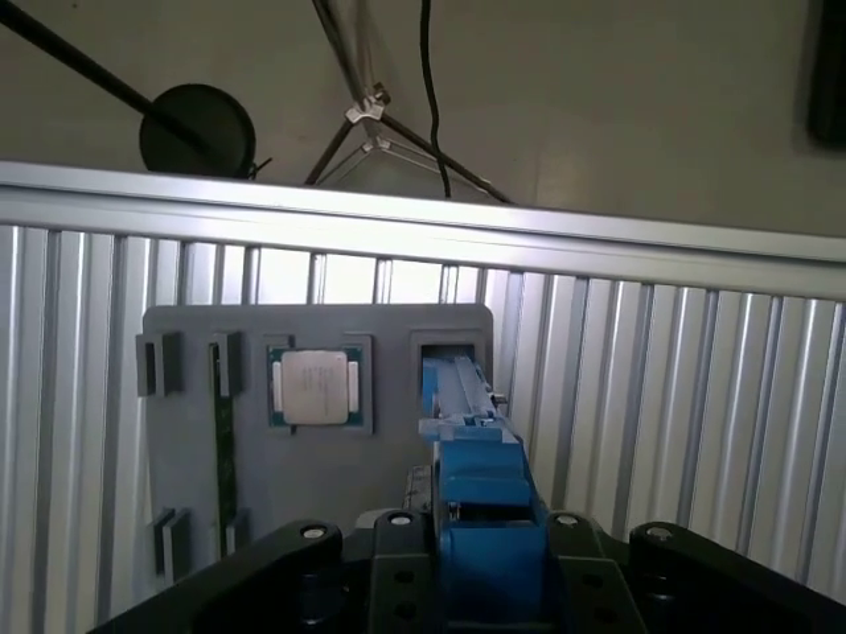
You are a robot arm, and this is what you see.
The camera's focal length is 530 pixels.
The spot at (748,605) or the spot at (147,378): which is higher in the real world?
the spot at (748,605)
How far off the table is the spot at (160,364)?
around 0.028m
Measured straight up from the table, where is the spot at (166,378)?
around 0.023m
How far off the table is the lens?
around 0.313m
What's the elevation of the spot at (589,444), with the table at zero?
around 0.000m
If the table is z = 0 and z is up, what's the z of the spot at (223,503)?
around 0.016m
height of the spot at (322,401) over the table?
around 0.019m
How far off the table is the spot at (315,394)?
around 0.019m
